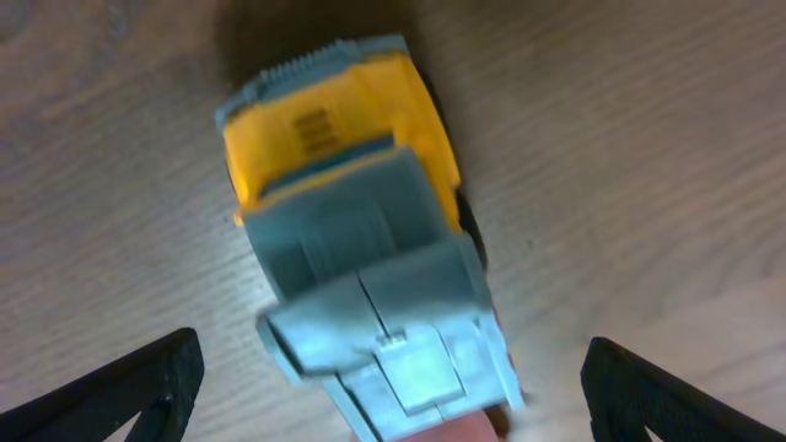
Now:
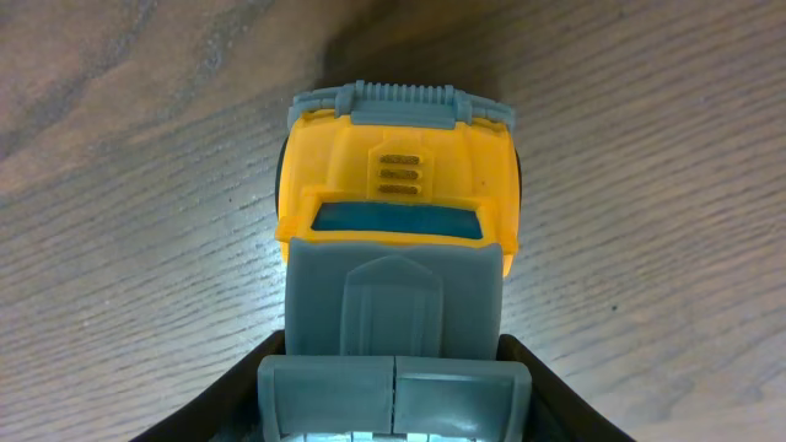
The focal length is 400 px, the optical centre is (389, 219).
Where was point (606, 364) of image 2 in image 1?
[529, 297]
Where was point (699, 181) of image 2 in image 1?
[586, 118]
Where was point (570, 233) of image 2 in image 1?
[481, 176]
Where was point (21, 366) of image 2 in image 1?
out of view
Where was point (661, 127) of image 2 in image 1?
[547, 70]
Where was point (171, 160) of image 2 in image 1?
[88, 132]
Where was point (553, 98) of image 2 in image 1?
[449, 49]
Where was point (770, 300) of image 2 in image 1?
[658, 223]
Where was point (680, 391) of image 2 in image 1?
[596, 315]
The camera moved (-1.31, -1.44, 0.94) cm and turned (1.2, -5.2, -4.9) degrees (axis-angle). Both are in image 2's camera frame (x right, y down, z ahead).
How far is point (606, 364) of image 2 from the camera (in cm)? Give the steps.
In image 1: (529, 297)
Lens distortion: small
With the camera's turn undone = (529, 297) rotated by (-1.2, 5.2, 4.9) degrees = (564, 323)
Parallax in x = 564 - 606 = -42 px
Pixels from centre = 564 - 389 = 175 px
Depth = (focal length · move right - pixels from centre · move ahead) / parallax = (400 · (-1.31) - 175 · 0.94) / (-42) = (-524 - 164.5) / (-42) = -688.5 / (-42) = 16.4 cm
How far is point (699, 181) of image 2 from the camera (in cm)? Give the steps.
In image 1: (586, 118)
Lens distortion: small
With the camera's turn undone = (586, 118) rotated by (-1.2, 5.2, 4.9) degrees = (640, 141)
Parallax in x = 640 - 699 = -59 px
Pixels from centre = 640 - 389 = 251 px
Depth = (focal length · move right - pixels from centre · move ahead) / parallax = (400 · (-1.31) - 251 · 0.94) / (-59) = (-524 - 235.94) / (-59) = -759.94 / (-59) = 12.9 cm
